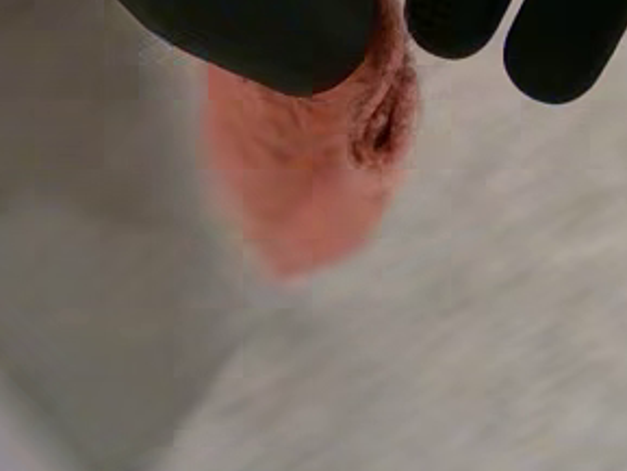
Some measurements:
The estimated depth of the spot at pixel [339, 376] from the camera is 55 centimeters.
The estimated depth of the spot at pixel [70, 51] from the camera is 55 centimeters.
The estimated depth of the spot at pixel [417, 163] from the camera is 52 centimeters.
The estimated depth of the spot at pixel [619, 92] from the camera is 50 centimeters.
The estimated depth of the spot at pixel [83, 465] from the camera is 58 centimeters.
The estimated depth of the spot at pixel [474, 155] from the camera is 52 centimeters.
